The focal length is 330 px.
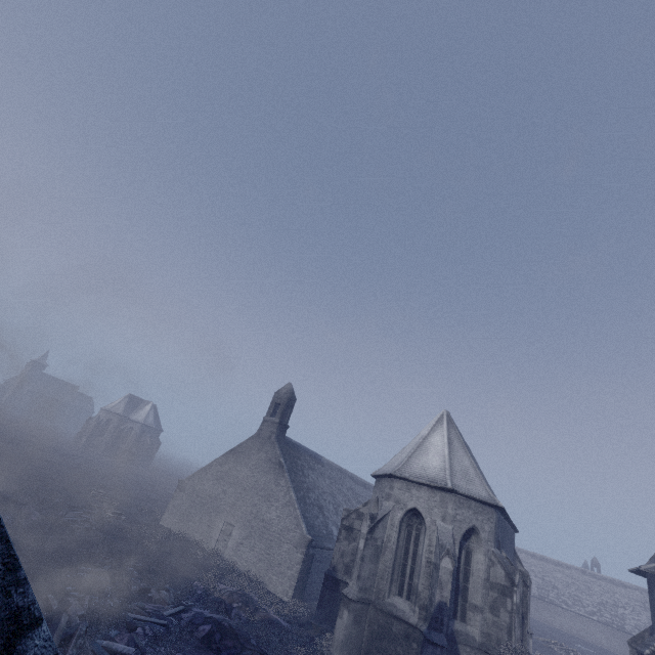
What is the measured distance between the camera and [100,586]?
1177 centimetres

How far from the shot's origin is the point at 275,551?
67.2 feet

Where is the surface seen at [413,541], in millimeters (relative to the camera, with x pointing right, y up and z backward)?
(3988, -9887, -15102)

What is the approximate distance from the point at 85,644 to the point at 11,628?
38.7 ft

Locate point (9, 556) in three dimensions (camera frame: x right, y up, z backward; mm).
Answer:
(-1148, -826, -1183)

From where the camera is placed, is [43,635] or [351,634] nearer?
[43,635]

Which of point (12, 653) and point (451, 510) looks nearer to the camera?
point (12, 653)

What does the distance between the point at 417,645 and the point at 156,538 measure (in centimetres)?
1668

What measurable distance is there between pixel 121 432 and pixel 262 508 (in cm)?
5570

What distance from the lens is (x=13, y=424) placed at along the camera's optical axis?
61719 mm

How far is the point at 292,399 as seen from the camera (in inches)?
1096

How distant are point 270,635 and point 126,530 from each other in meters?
12.3

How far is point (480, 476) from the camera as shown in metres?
16.8

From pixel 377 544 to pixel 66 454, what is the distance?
4997 centimetres

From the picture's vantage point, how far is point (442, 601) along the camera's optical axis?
41.0ft

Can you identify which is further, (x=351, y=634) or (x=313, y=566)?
(x=313, y=566)

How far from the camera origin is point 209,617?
458 inches

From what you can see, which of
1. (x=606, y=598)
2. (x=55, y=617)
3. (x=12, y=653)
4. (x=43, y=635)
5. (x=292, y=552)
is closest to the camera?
(x=12, y=653)

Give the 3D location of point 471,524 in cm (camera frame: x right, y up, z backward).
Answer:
(650, -891, -1481)

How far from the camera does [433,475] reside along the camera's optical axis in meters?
16.0

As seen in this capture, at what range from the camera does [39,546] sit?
1291cm

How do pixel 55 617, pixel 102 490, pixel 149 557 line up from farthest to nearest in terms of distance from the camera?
pixel 102 490, pixel 149 557, pixel 55 617

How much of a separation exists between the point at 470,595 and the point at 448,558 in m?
2.81
